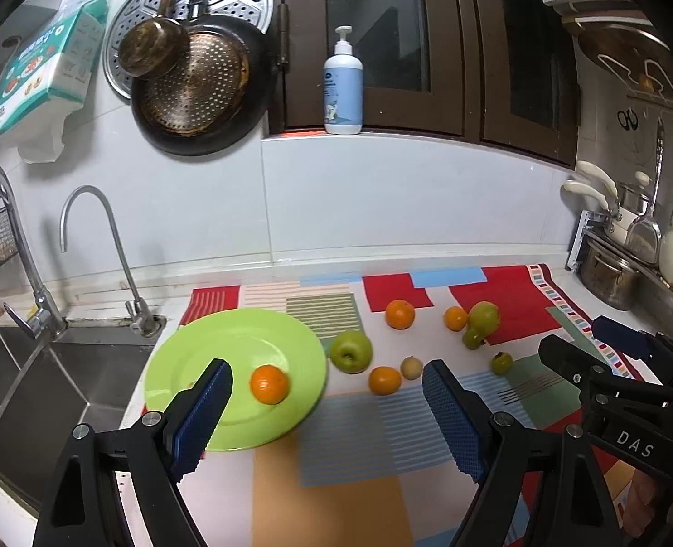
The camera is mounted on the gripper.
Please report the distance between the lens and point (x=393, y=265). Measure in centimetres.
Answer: Roughly 48.3 centimetres
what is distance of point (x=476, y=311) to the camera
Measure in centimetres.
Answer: Roughly 34.9 centimetres
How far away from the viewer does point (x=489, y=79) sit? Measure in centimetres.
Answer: Roughly 40.0 centimetres
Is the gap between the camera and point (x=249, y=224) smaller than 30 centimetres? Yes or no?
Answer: No
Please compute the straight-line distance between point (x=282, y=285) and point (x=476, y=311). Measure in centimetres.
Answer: Roughly 30.6 centimetres
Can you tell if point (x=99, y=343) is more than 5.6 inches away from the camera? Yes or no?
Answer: Yes
